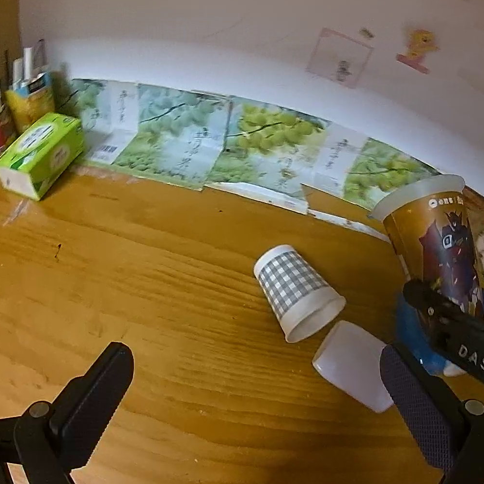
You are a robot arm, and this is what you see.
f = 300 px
If this photo were mirrored side-to-side, on which side of centre would the green tissue box at (x=40, y=153) be: left or right?
Answer: right
Counting pixel rows from the top of the image, which of the small checked paper cup at (x=300, y=291) or the plain white cup at (x=355, y=366) has the lower row index?
Answer: the small checked paper cup
If someone viewed this photo upside down, would the plain white cup at (x=355, y=366) look lower than the small checked paper cup at (x=300, y=291) to them?
Answer: no
